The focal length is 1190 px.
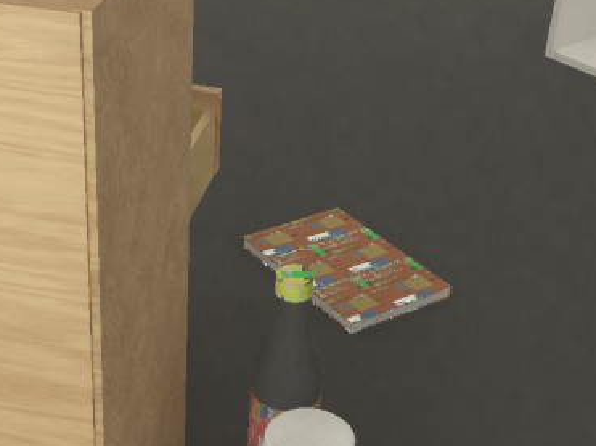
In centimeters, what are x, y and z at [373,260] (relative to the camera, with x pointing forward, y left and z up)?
(139.4, -8.8, -4.4)

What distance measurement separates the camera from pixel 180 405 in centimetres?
104.6

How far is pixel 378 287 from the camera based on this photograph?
134.3 cm

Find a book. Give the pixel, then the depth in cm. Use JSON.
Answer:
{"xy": [349, 268], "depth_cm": 137.5}

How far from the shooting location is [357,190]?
1573mm

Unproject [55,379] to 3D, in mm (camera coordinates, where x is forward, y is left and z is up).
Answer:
(784, 162, -104)

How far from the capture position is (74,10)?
0.657m

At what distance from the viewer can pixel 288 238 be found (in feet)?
4.678

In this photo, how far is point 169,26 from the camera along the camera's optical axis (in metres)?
0.822

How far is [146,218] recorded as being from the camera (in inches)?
32.95

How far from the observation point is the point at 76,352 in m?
0.769
